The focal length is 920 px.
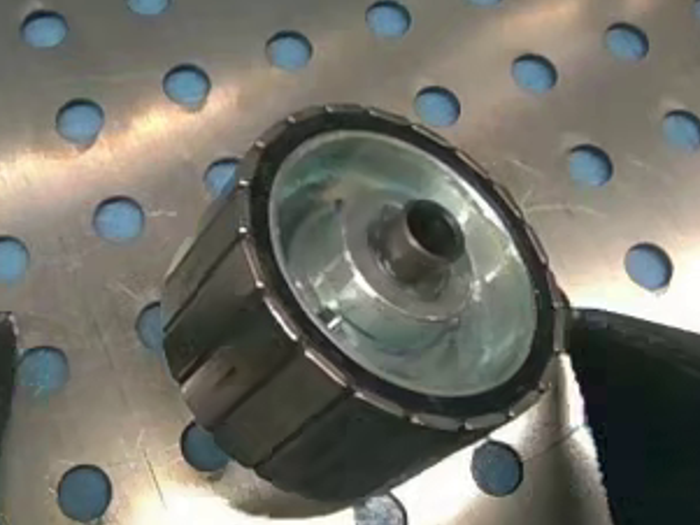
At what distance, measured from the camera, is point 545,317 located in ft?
0.318

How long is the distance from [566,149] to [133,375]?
7.2 centimetres

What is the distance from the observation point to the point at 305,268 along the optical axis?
92mm

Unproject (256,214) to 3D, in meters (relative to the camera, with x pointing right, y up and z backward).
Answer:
(-0.009, 0.005, -0.090)

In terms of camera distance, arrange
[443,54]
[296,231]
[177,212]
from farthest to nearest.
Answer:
1. [443,54]
2. [177,212]
3. [296,231]

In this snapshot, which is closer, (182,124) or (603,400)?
(603,400)

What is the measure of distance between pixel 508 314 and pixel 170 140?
2.21 inches

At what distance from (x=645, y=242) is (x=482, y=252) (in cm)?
4.9

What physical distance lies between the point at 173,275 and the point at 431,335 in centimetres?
2.8

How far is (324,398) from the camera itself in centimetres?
9.4

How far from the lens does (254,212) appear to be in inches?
3.54

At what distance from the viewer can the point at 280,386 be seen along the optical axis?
94 millimetres

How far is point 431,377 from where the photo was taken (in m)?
0.095

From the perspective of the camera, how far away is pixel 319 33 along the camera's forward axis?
0.142 m

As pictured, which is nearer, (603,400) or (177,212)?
(603,400)

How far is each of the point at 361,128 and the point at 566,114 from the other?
57mm

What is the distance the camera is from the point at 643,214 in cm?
14.1

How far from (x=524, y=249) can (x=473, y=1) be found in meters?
0.064

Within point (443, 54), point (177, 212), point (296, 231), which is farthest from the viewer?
point (443, 54)

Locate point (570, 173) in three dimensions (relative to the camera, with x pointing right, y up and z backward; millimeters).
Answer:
(31, 13, -141)

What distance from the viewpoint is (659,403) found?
0.093m

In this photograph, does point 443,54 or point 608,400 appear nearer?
point 608,400

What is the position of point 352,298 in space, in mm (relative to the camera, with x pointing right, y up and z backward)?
(0, -4, -93)
